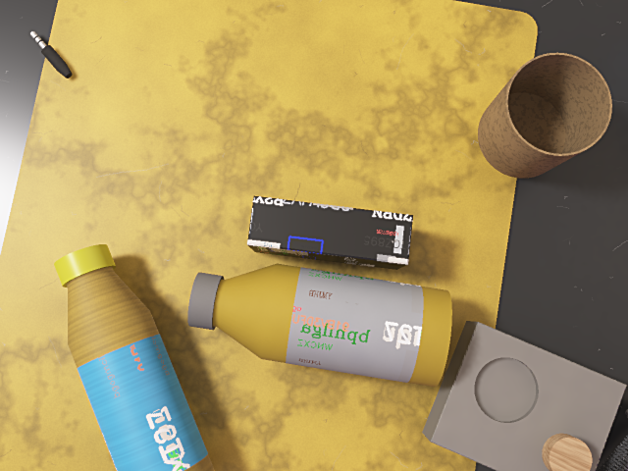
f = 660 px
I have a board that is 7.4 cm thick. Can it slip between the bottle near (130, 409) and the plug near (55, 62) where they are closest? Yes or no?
Yes

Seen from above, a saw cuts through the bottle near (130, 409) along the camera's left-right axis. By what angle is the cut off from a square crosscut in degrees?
24°

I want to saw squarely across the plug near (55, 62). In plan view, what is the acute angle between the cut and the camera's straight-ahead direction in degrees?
49°

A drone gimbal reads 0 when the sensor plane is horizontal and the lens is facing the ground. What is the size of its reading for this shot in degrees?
6°

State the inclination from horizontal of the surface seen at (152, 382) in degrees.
41°

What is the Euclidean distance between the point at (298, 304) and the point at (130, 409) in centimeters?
10.1 cm

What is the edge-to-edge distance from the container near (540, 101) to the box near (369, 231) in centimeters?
6.5 cm

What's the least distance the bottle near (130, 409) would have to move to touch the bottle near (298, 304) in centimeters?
1.8 cm

